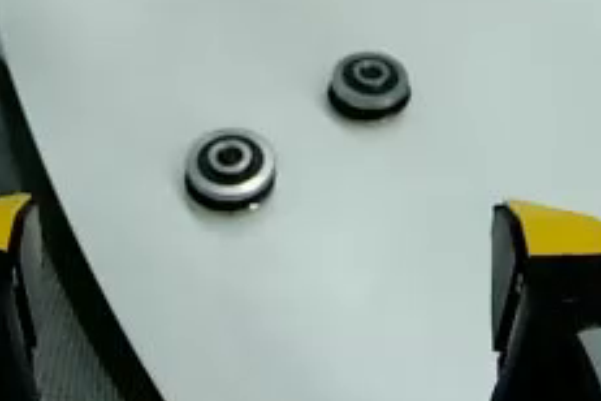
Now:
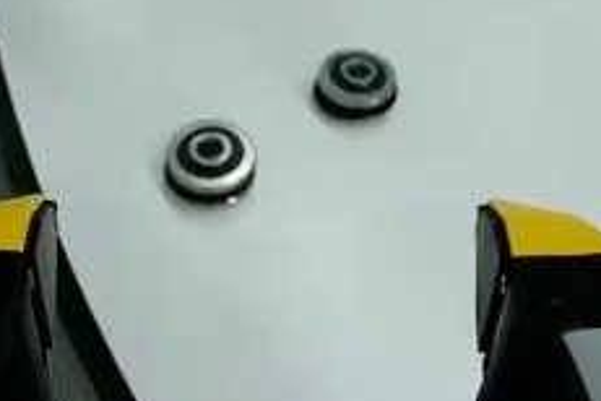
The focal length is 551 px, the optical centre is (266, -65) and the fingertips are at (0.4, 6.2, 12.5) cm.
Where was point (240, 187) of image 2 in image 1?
[260, 194]
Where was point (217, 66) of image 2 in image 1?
[229, 76]
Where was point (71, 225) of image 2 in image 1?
[95, 239]
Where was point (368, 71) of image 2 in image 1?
[380, 72]
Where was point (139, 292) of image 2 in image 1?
[164, 303]
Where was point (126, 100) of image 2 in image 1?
[139, 112]
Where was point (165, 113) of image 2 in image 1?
[180, 125]
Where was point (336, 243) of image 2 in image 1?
[357, 245]
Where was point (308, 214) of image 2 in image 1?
[327, 218]
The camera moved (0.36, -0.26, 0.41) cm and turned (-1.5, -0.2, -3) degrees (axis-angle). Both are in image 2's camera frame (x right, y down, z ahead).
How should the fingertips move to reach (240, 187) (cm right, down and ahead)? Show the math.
Same point in image 1: (260, 194)
Lens distortion: significant, but it mostly cancels in the depth
Without the rotation = (260, 194) rotated by (1.5, 0.2, 3) degrees = (249, 176)
Shift in y = 176 − 187 = -11 px
Pixels from centre = 176 − (-65) = 241 px
Depth = (focal length × move down − pixels from centre × move ahead) ÷ shift = (551 × (-0.26) − 241 × 0.41) ÷ (-11) = (-143.26 − 98.81) ÷ (-11) = -242.07 ÷ (-11) = 22.0 cm
Right of the camera ≈ -1.1 cm
Down from the camera ≈ 10.9 cm
From the fingertips = (right, down, depth) − fingertips = (-1.1, 10.9, 22.0) − (0.4, 6.2, 12.5) = (-1.5, 4.7, 9.5) cm
Would closing now pinch that exact spot? no
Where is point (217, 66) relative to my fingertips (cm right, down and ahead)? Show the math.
Same point in image 1: (229, 76)
Lens distortion: small
Without the rotation = (229, 76) rotated by (1.5, 0.2, 3) degrees = (224, 59)
Shift in x = 224 − 217 = 7 px, too small to triangulate
Depth by eye ≈ 31.4 cm
Right of the camera = (x − centre x) × depth ÷ focal length = (217 − 266) × 31.4 ÷ 551 = -2.8 cm
Down from the camera = (y − centre y) × depth ÷ focal length = (66 − (-65)) × 31.4 ÷ 551 = 7.5 cm
From the fingertips = (right, down, depth) − fingertips = (-2.8, 7.5, 31.4) − (0.4, 6.2, 12.5) = (-3.2, 1.3, 18.9) cm
Would closing now pinch that exact spot? no
